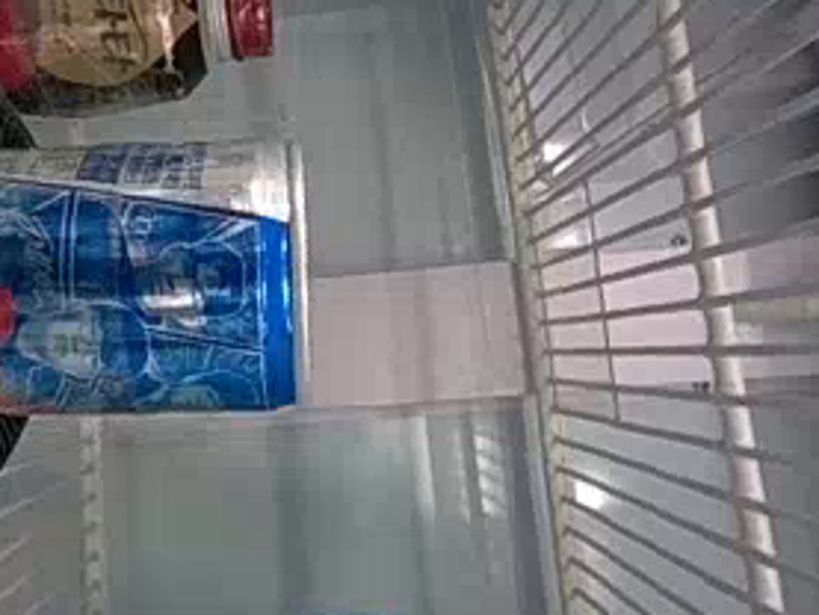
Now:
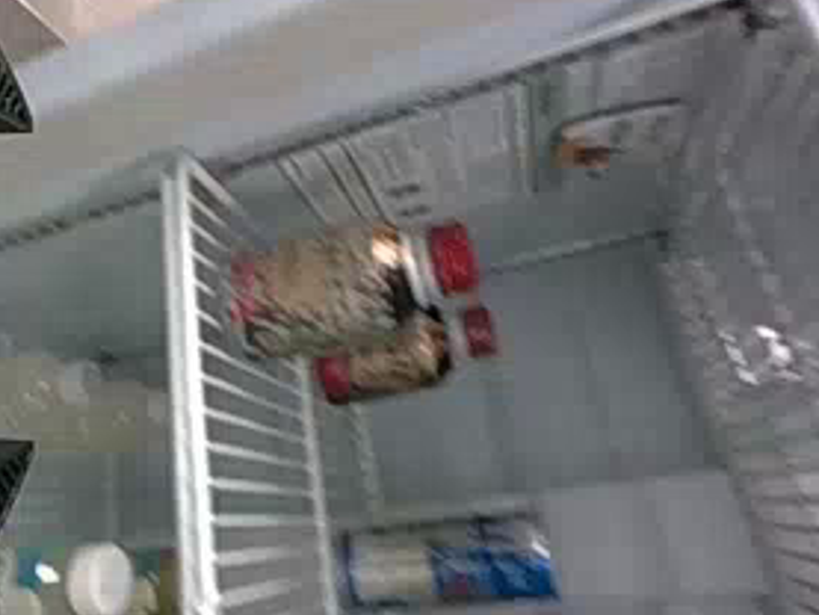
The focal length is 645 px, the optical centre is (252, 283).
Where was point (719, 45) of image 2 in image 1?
out of view
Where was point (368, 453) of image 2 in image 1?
hidden
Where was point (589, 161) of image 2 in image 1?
out of view
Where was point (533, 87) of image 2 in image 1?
out of view
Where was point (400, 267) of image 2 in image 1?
out of view
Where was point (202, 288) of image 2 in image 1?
out of view
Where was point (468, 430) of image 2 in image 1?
hidden
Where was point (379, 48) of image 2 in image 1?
out of view
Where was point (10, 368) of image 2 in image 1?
out of view
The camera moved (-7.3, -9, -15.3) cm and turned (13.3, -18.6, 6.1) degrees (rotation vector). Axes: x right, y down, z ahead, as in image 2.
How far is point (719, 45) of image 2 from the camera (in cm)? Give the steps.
Match in image 1: out of view, so can't triangulate
Depth by eye ≈ 31.8 cm
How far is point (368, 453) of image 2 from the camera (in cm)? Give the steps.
Match in image 1: hidden, so can't triangulate
Depth by eye ≈ 59.0 cm
